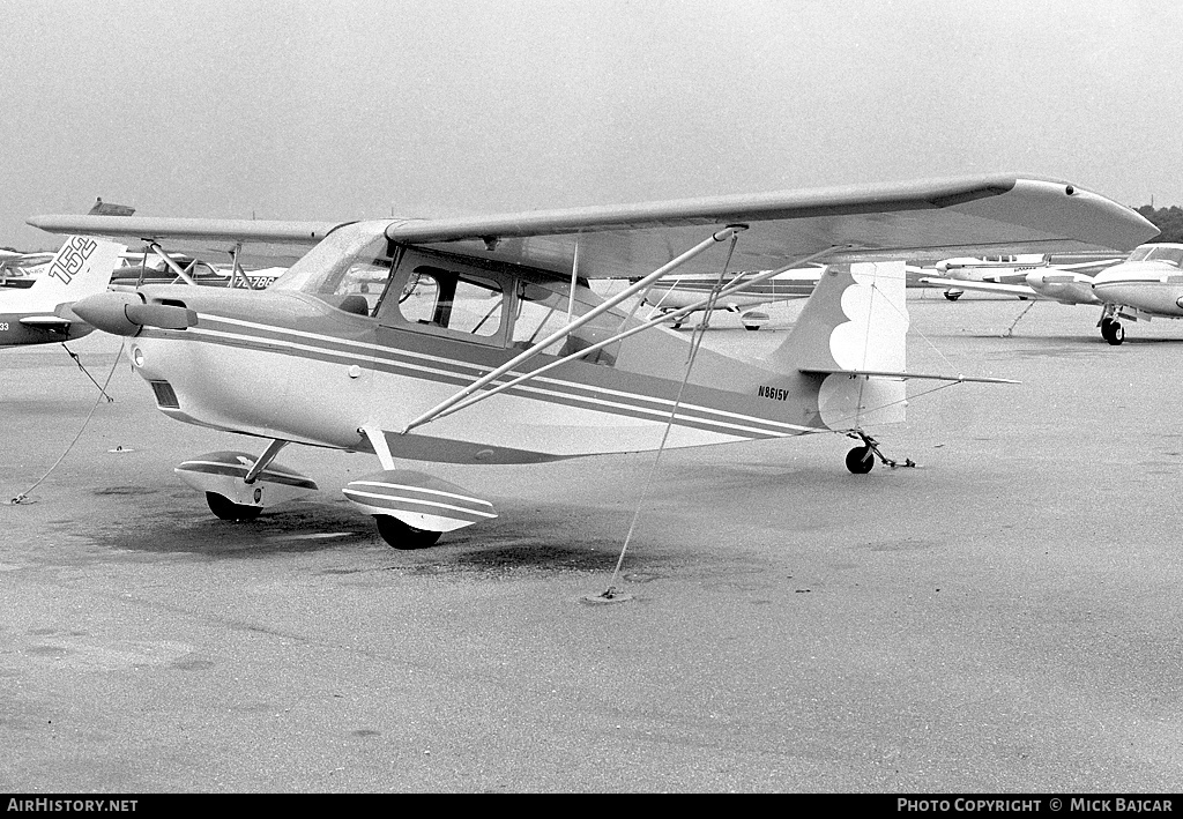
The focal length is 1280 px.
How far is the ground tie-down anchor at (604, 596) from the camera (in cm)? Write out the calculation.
Endpoints: (579, 602), (632, 595)
True span ≈ 26.3 cm
Span in the image = sqrt((632 - 579)^2 + (602 - 595)^2) = 53 px
Distance = focal length * true span / span in the image = 1280 * 26.3 / 53 = 635.2 cm
